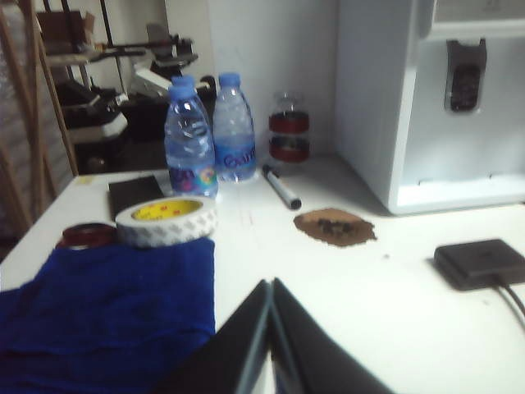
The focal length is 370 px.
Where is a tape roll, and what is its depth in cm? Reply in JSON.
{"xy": [166, 220], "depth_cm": 39.7}
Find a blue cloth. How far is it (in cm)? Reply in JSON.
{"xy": [107, 311], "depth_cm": 32.5}
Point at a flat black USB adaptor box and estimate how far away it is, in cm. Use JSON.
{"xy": [481, 263], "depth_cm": 34.5}
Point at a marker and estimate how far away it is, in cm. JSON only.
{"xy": [281, 186], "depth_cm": 53.1}
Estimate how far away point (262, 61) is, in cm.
59.3
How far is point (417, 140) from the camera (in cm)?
47.1
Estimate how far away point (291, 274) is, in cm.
37.5
